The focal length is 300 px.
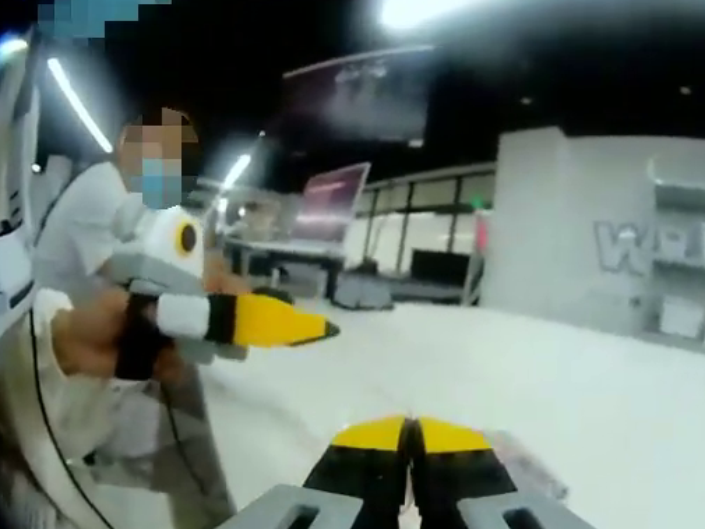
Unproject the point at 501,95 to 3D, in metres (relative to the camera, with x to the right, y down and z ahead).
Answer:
(1.395, -1.721, 2.326)

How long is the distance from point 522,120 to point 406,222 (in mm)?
2697

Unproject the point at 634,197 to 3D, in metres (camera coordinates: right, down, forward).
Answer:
(2.475, -0.671, 1.707)

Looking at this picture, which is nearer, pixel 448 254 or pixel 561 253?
pixel 561 253

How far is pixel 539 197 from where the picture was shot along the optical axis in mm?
2480

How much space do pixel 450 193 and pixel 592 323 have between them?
290.5cm

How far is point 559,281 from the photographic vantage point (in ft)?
7.436

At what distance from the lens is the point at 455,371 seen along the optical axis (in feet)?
1.089

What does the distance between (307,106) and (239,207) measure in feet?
17.470

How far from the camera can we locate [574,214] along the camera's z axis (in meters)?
2.202

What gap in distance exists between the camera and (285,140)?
0.916 meters

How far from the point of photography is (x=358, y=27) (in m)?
1.901

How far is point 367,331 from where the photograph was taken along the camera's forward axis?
49.9 cm

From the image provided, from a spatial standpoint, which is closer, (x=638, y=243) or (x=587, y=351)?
(x=587, y=351)

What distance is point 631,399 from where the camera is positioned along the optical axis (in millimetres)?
214

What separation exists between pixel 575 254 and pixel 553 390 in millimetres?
2620

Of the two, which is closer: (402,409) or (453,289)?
(402,409)
